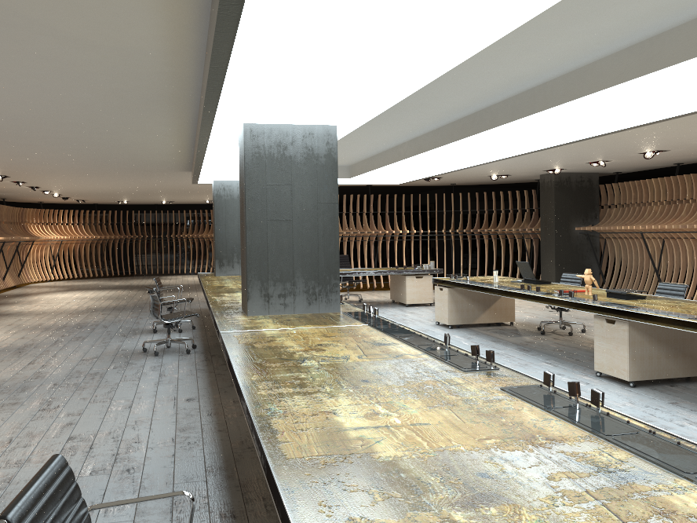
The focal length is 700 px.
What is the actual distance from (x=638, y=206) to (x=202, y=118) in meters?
11.3

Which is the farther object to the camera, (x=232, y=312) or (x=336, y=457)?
(x=232, y=312)

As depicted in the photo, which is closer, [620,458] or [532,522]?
[532,522]

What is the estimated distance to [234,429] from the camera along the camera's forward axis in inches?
212

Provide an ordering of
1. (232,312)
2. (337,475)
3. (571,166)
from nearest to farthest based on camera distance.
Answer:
(337,475) < (232,312) < (571,166)

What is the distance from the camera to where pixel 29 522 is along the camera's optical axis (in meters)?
1.69

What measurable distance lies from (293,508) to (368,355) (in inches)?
94.5

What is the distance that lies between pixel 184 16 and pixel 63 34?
894 millimetres

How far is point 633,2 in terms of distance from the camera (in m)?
3.88

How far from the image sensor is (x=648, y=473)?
214 cm

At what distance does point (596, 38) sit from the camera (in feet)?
15.1

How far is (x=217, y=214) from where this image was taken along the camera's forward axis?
42.7 feet

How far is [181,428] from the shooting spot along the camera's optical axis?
17.9 ft

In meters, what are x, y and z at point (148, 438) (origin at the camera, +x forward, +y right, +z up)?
(5.21, -1.48, -1.31)

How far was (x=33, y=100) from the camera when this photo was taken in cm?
643

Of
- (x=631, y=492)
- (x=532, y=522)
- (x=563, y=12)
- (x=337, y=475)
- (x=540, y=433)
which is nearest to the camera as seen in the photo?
(x=532, y=522)

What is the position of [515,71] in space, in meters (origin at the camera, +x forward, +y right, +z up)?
(5.53, 1.34, 1.52)

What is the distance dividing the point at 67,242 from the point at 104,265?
3.98 metres

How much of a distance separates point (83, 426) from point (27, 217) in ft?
64.9

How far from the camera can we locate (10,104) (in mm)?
6636

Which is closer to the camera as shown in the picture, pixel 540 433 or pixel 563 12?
pixel 540 433

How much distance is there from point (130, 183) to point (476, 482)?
51.4 feet

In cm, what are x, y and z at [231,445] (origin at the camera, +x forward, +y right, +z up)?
(499, -83, -131)
